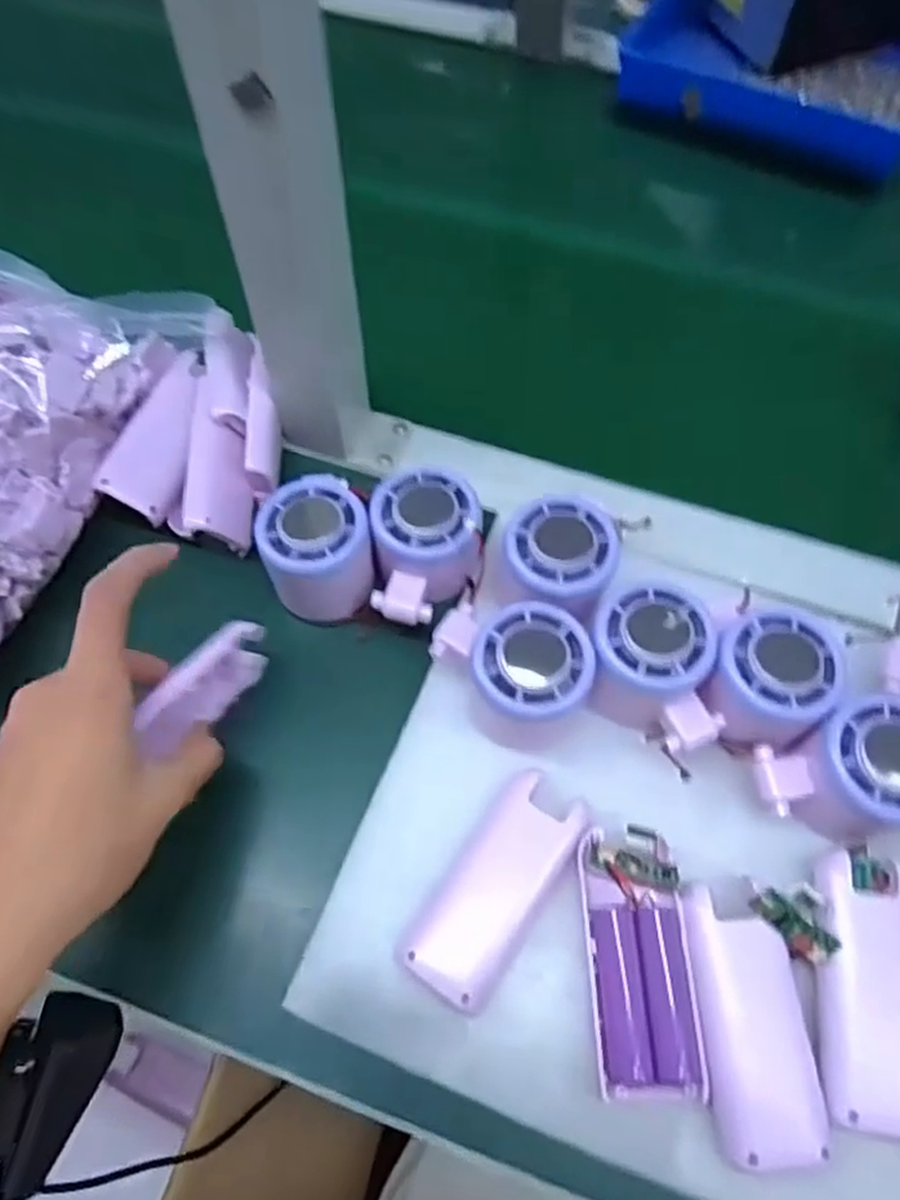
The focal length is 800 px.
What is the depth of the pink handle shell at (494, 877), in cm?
35.6
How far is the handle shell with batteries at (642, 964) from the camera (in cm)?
34.0
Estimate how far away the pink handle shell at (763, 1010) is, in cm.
33.4
